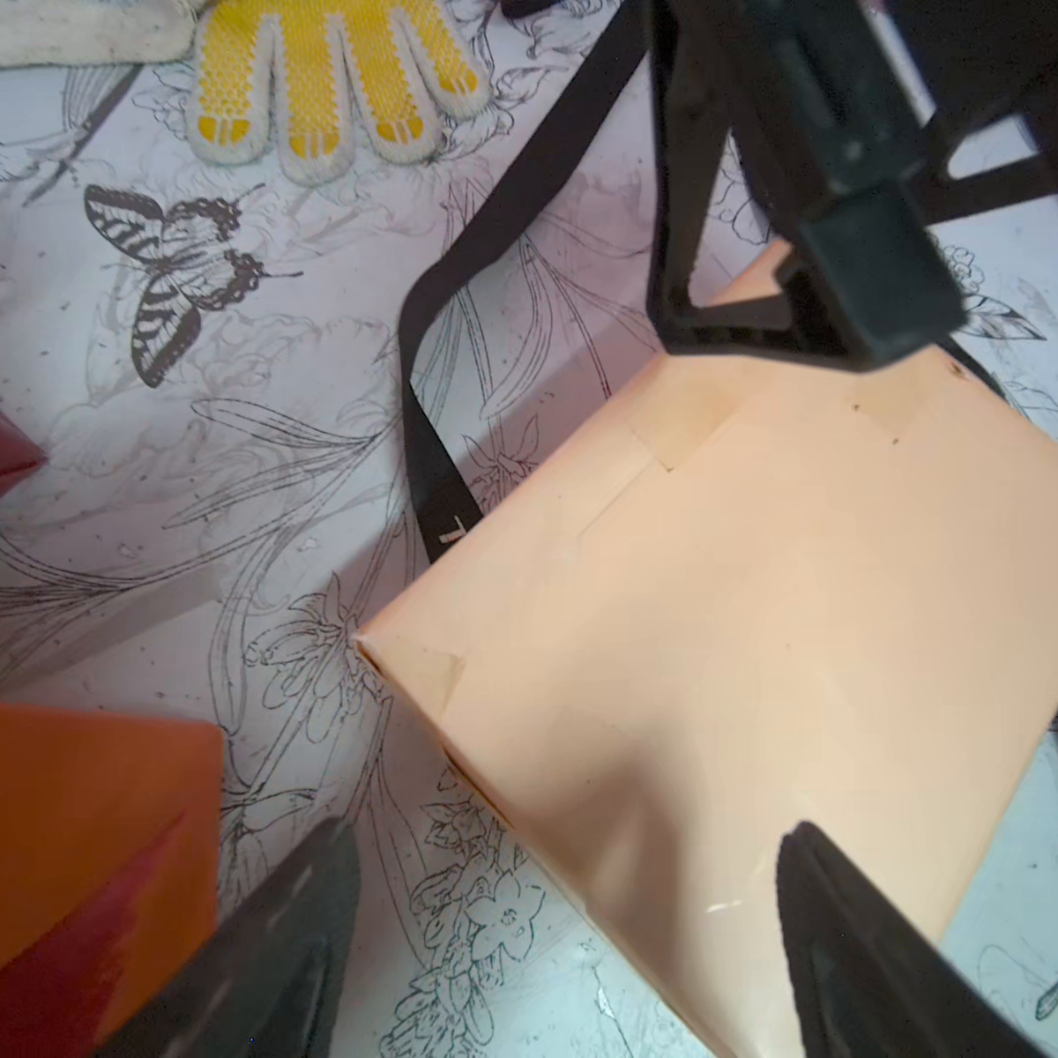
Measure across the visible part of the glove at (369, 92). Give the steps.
Real span: about 12.0 cm
Opposite edges: (193, 92), (488, 92)
Span in pixels = 488 - 193 = 295 px
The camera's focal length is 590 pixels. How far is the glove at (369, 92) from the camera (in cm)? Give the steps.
Distance = focal length * real span / span in pixels = 590 * 12.0 / 295 = 24.0 cm
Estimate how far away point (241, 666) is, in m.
0.179
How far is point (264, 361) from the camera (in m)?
0.214
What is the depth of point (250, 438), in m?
0.204
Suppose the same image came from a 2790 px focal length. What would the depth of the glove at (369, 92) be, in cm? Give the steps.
Distance = focal length * real span / span in pixels = 2790 * 12.0 / 295 = 113.5 cm
